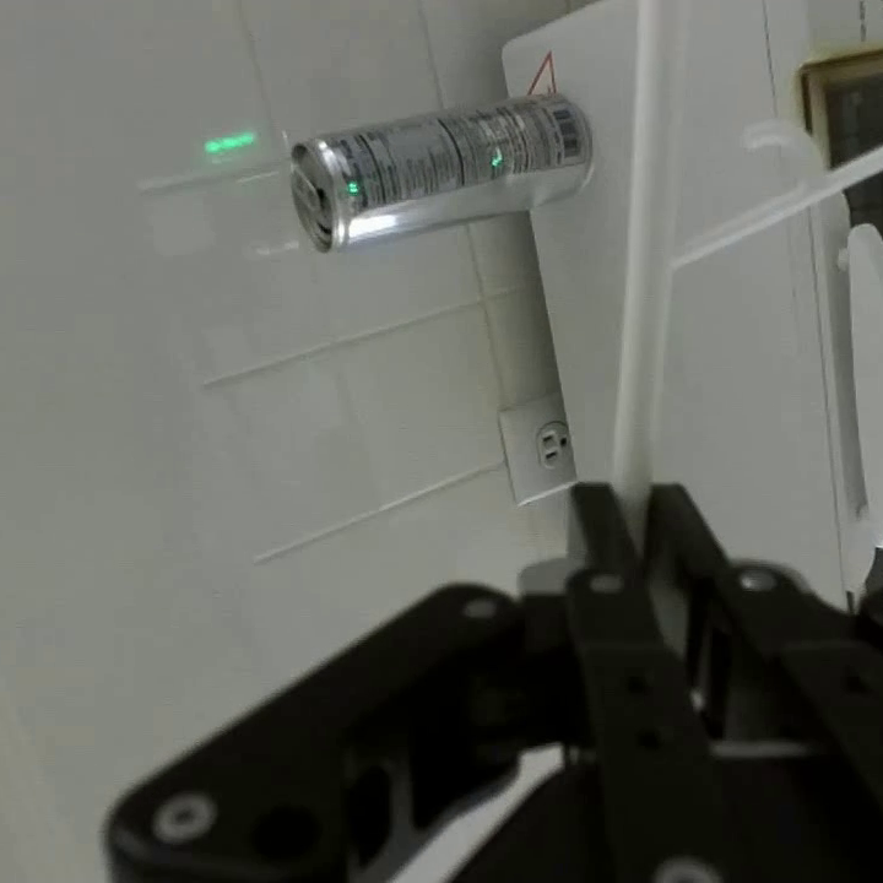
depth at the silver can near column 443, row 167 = 453 mm.
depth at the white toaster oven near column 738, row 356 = 452 mm.
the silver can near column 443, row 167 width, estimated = 57 mm.
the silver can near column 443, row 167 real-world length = 164 mm.
